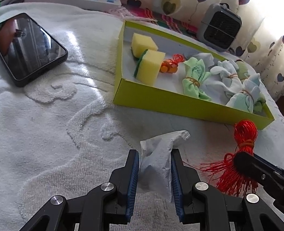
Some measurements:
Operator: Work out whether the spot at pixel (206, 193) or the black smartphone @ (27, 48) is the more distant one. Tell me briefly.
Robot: The black smartphone @ (27, 48), it's more distant.
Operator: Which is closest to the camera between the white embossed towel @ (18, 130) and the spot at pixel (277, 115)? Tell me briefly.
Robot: The closer one is the white embossed towel @ (18, 130).
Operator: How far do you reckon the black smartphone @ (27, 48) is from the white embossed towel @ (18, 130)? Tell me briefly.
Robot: Around 0.108 meters.
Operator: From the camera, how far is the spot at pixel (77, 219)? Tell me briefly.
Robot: Around 0.065 meters.
